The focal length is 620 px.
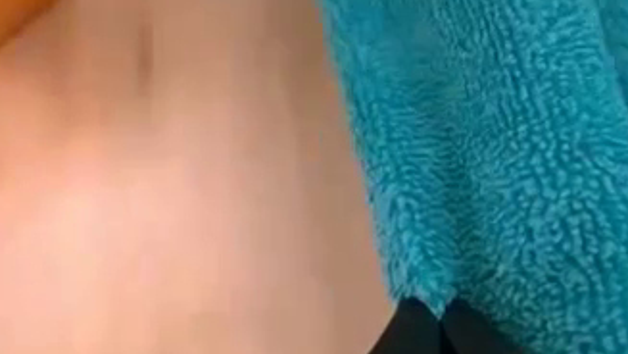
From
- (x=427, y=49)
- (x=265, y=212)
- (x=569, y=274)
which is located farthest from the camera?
(x=265, y=212)

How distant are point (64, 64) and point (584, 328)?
0.575 feet

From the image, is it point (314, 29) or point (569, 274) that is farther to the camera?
point (314, 29)

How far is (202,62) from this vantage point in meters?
0.179

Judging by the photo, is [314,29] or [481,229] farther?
[314,29]

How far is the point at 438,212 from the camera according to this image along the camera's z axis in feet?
0.388

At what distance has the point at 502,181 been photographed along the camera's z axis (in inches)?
4.58

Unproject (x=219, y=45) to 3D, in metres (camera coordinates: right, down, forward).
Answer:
(-0.025, -0.035, 0.177)

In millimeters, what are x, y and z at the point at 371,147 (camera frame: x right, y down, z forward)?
(12, -6, 126)

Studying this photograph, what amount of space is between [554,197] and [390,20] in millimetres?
54

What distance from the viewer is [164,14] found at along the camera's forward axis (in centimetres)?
19.1

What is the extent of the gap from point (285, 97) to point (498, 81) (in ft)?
0.191

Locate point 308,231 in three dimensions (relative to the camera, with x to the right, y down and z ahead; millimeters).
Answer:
(-1, 13, 149)

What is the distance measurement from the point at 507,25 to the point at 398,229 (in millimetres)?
47

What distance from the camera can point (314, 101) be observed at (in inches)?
6.17

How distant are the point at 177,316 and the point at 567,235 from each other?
0.102 meters

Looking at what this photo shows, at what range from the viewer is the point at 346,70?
0.134 meters

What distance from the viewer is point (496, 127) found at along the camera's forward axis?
0.394 feet

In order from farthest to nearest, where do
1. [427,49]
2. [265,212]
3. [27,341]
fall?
[27,341], [265,212], [427,49]

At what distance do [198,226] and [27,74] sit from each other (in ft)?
0.307

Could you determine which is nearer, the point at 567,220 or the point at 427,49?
the point at 567,220

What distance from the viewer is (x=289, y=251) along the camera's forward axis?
15.1 cm

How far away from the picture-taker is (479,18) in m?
0.129
